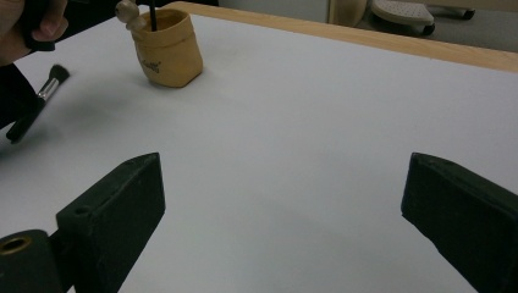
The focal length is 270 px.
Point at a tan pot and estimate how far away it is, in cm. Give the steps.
Location: (167, 50)
Edge pixels: (139, 56), (196, 40)
Size in the image = √((196 - 139)² + (56 - 40)²) = 59 px
Physical size ≈ 7.4 cm
Depth = focal length × physical size / size in the image = 270 × 7.4 / 59 = 33.9 cm
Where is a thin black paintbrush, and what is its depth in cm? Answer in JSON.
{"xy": [58, 76], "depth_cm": 39.2}
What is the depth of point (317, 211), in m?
0.207
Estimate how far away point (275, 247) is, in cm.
19.1
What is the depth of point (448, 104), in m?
0.276
